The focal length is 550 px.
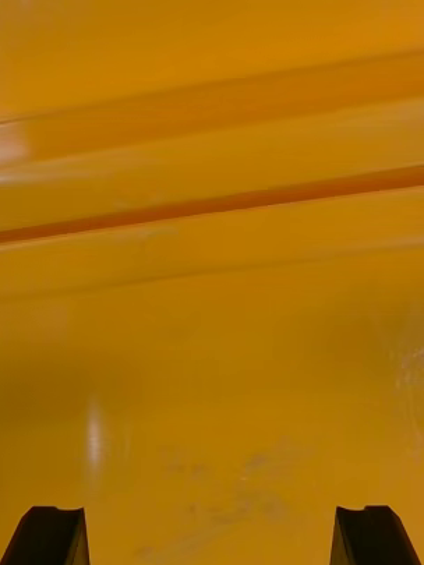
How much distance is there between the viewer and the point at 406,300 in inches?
8.21

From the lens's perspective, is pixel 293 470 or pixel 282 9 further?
pixel 293 470

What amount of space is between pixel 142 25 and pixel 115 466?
177 millimetres

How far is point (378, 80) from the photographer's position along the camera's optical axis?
15.6 centimetres

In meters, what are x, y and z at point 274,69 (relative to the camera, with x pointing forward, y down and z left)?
(0.175, -0.069, -0.020)

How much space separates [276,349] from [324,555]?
11.4 cm

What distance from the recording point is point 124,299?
209 mm

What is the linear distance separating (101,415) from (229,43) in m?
0.15

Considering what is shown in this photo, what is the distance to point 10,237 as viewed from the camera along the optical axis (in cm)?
13.2

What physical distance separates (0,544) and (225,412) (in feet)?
0.42

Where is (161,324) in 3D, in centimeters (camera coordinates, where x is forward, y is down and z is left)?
(21.3, 1.6, 2.0)

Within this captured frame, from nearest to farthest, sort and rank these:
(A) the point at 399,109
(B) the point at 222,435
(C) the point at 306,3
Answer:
(A) the point at 399,109 → (C) the point at 306,3 → (B) the point at 222,435

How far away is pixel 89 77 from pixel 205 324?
0.10 m

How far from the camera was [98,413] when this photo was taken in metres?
0.23

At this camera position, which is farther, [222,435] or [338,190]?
[222,435]

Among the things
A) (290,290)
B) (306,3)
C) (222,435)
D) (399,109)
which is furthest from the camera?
(222,435)

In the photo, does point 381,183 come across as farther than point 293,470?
No

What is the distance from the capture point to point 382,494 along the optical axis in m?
0.25

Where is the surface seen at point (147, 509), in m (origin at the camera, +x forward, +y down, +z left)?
(0.251, 0.102, 0.029)

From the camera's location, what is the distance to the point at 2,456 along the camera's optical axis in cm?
24.0

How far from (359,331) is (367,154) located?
0.11m

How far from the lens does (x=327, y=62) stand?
0.17 metres

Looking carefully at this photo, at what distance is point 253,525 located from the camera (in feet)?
0.83
